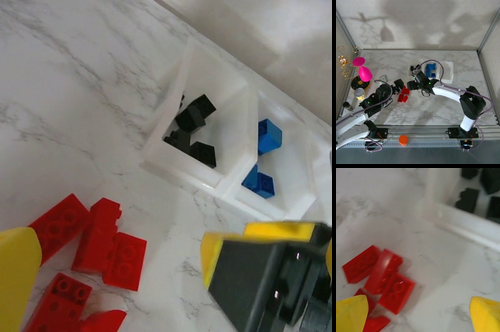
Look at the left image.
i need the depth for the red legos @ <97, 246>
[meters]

0.248

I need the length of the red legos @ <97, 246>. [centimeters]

6.5

